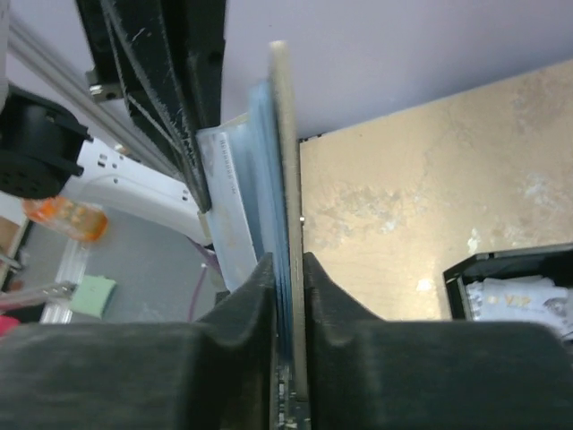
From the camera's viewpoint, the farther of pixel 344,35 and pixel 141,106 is pixel 344,35.
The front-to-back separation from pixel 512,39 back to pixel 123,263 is 19.8 cm.
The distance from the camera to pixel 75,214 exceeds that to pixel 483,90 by 15.9 cm.
